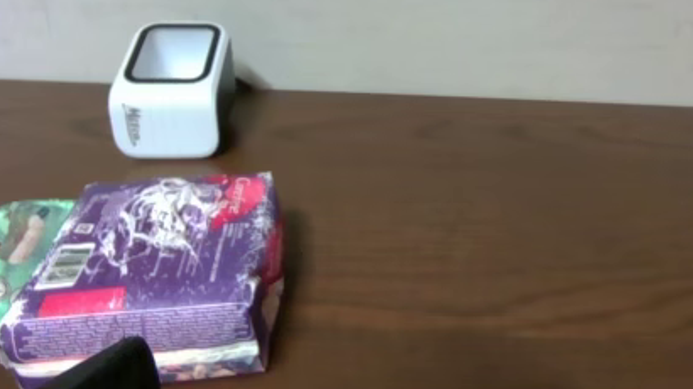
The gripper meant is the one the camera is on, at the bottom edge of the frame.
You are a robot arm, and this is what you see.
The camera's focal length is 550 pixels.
Tell me the gap between the fingertips and the purple box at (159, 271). approximately 21.6 cm
